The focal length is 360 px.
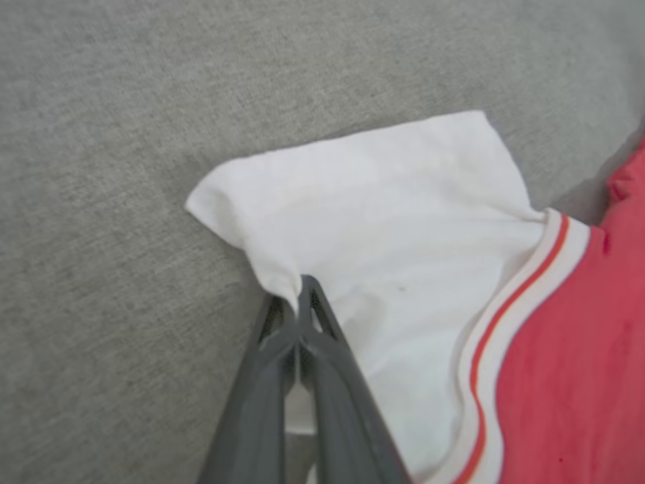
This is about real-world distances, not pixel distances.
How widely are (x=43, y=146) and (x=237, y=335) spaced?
9.1cm

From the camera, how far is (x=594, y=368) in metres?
0.197

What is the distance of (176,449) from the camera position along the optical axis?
0.110 meters

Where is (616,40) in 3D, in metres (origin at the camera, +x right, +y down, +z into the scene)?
(0.249, -0.170, 0.304)

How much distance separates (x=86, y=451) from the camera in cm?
10.0

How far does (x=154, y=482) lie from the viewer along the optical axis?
0.106 meters

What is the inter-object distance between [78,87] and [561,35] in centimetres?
30.9

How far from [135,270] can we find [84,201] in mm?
28

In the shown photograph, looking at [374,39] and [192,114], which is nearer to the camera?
[192,114]

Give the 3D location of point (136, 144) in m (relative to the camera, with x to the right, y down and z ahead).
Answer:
(-0.066, -0.035, 0.124)

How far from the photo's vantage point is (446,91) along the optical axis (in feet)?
0.638

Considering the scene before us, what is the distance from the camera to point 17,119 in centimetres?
11.0

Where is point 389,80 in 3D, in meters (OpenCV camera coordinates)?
(0.033, -0.081, 0.180)

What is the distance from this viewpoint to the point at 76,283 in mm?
107

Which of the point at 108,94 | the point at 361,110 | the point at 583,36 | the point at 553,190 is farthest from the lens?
the point at 583,36

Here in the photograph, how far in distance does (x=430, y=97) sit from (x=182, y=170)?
0.132 metres

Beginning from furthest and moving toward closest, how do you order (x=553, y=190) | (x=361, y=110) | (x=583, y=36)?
(x=583, y=36)
(x=553, y=190)
(x=361, y=110)

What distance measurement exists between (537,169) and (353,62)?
0.125 metres

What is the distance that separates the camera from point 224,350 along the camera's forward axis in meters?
0.121

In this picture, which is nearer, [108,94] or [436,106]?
[108,94]

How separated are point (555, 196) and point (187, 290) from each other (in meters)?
0.209

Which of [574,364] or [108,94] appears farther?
[574,364]

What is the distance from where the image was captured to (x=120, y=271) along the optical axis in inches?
4.45
